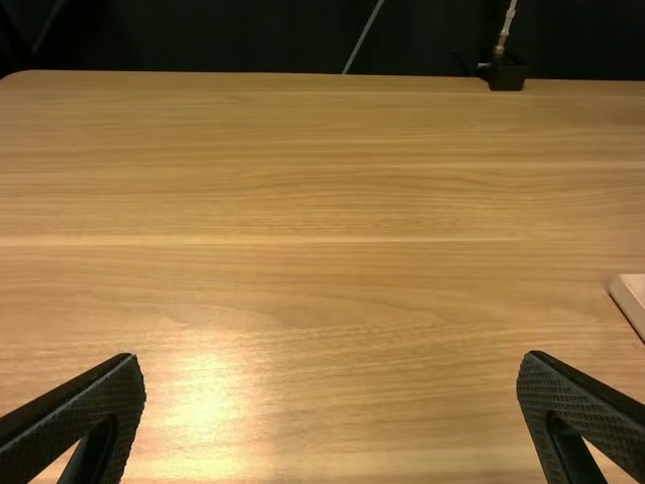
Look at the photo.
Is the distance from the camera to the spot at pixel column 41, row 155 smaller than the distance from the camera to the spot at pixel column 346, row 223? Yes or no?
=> No
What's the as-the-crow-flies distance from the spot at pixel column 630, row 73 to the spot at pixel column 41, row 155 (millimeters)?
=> 857 millimetres
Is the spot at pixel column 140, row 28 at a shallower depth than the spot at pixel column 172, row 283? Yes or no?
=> No
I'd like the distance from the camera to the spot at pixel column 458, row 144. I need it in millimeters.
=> 430 millimetres
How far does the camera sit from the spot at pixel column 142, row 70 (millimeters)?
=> 595 millimetres
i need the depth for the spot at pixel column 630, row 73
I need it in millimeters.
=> 652 millimetres
